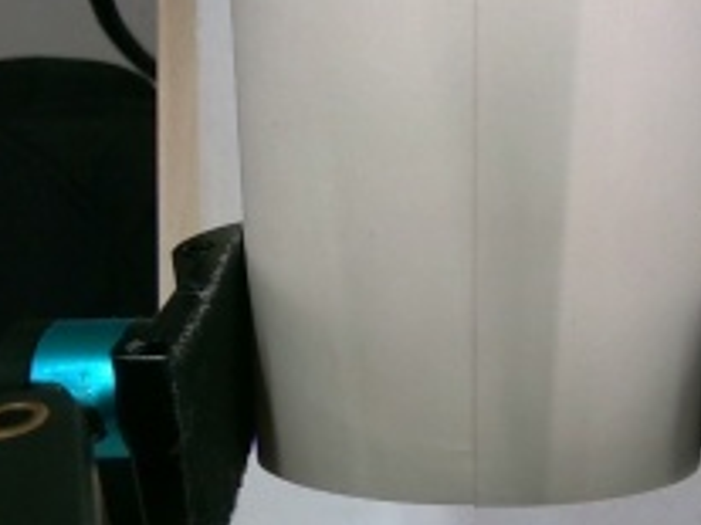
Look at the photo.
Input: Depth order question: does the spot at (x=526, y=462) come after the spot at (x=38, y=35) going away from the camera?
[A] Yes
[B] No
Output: B
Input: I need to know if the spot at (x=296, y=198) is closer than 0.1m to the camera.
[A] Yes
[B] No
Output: A
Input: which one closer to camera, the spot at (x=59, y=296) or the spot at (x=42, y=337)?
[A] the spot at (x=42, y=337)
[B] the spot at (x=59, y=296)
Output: A
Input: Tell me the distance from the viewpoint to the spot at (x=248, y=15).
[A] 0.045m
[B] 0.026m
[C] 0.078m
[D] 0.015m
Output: C
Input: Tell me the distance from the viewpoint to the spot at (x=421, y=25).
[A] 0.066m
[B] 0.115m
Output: A
